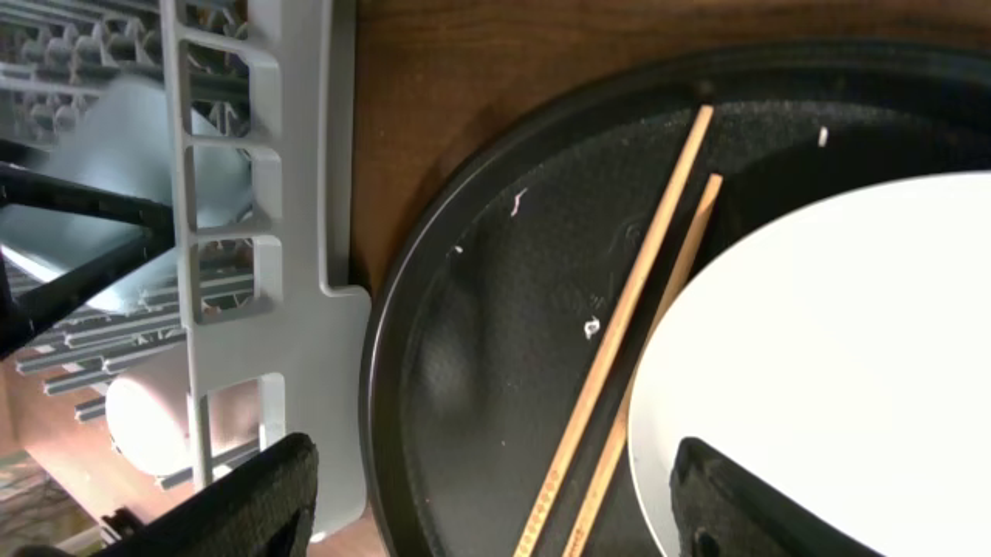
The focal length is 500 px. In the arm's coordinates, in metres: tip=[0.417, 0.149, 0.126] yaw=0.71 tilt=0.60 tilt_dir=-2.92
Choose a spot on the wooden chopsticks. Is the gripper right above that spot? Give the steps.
Wooden chopsticks: at (615, 338)
Spot straight below the gripper: (647, 330)
Offset right in the picture ≈ -0.018 m
Offset up in the picture ≈ -0.010 m
Picture right, in the arm's axes = (cos(yaw), sin(yaw)) = (cos(0.71), sin(0.71)) = (0.758, 0.652)
Picture up, in the arm's axes = (-sin(yaw), cos(yaw)) = (-0.652, 0.758)
Move = offset right * picture right + offset up * picture up = -0.018 * (0.758, 0.652) + (-0.010) * (-0.652, 0.758) = (-0.007, -0.019) m
New position = tip + move = (0.417, 0.149) + (-0.007, -0.019) = (0.410, 0.130) m
Length of the move = sqrt((-0.007)^2 + (-0.019)^2) = 0.02025 m
Lined up (within 0.02 m)? 0.02025 >= 0.02, so no
